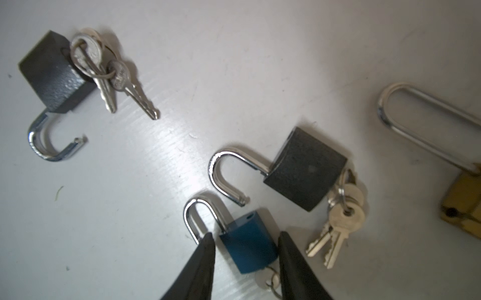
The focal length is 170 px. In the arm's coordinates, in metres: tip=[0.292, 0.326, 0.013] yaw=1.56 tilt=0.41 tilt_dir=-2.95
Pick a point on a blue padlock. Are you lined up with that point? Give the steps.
Blue padlock: at (247, 244)
Where the gripper would land: (244, 241)
Error right in the picture ≈ 0.002 m
Error up in the picture ≈ 0.002 m
Picture right, in the arm's axes = (cos(yaw), sin(yaw)) = (cos(1.56), sin(1.56)) = (0.011, 1.000)
Picture up, in the arm's axes = (-sin(yaw), cos(yaw)) = (-1.000, 0.011)
Move = error right × picture right + error up × picture up = 0.002 × (0.011, 1.000) + 0.002 × (-1.000, 0.011) = (-0.002, 0.002) m
Target = tip + move = (0.292, 0.326) + (-0.002, 0.002) = (0.290, 0.328) m
Length of the move = √((-0.002)² + 0.002²) = 0.003 m
Lined up (within 0.02 m)? 0.003 < 0.02, so yes
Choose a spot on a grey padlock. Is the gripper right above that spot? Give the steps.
Grey padlock: at (304, 169)
Where the gripper would land: (244, 241)
Error right in the picture ≈ 0.030 m
Error up in the picture ≈ 0.041 m
Picture right, in the arm's axes = (cos(yaw), sin(yaw)) = (cos(1.56), sin(1.56)) = (0.011, 1.000)
Picture up, in the arm's axes = (-sin(yaw), cos(yaw)) = (-1.000, 0.011)
Move = error right × picture right + error up × picture up = 0.030 × (0.011, 1.000) + 0.041 × (-1.000, 0.011) = (-0.041, 0.030) m
Target = tip + move = (0.292, 0.326) + (-0.041, 0.030) = (0.251, 0.356) m
Length of the move = √((-0.041)² + 0.030²) = 0.051 m
Lined up (within 0.02 m)? 0.051 ≥ 0.02, so no
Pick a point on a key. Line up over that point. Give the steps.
Key: at (262, 282)
Where the gripper would land: (244, 241)
Error right in the picture ≈ 0.010 m
Error up in the picture ≈ -0.026 m
Picture right, in the arm's axes = (cos(yaw), sin(yaw)) = (cos(1.56), sin(1.56)) = (0.011, 1.000)
Picture up, in the arm's axes = (-sin(yaw), cos(yaw)) = (-1.000, 0.011)
Move = error right × picture right + error up × picture up = 0.010 × (0.011, 1.000) + (-0.026) × (-1.000, 0.011) = (0.026, 0.010) m
Target = tip + move = (0.292, 0.326) + (0.026, 0.010) = (0.318, 0.336) m
Length of the move = √(0.026² + 0.010²) = 0.028 m
Lined up before moving (within 0.02 m)? 0.028 ≥ 0.02, so no
